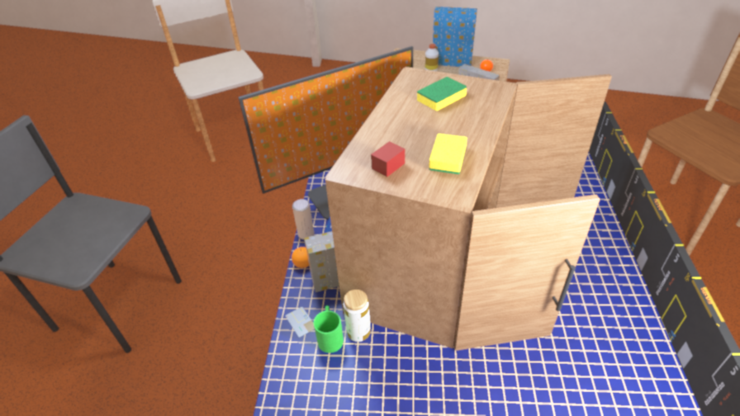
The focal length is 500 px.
(1) Length of the straight line joining the surface at (265, 145) and the monitor at (315, 120)?
Solution: approx. 0.5 ft
(2) Next: the sponge at (448, 153) or the surface at (629, 166), which is closer to the camera?
Solution: the sponge at (448, 153)
(3) what's the real distance the sponge at (448, 153) to the surface at (478, 73)
Solution: approx. 4.6 ft
